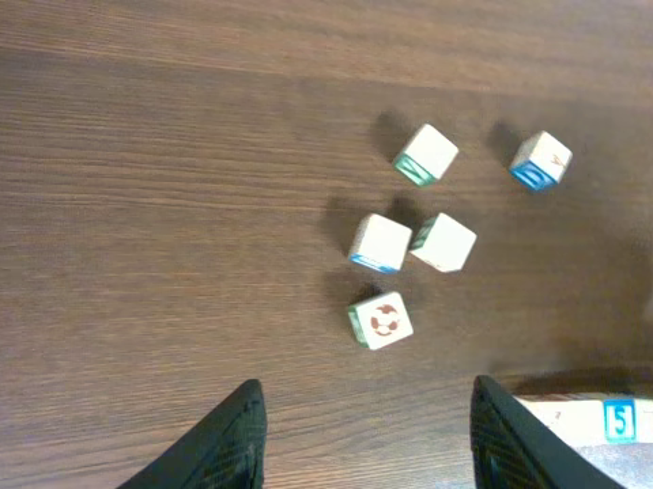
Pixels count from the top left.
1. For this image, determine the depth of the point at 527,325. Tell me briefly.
I'd estimate 339 millimetres.
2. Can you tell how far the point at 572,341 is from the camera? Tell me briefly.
344 millimetres, roughly.
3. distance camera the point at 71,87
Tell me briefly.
About 311 millimetres from the camera.
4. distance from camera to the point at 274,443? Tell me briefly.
294 millimetres from the camera.
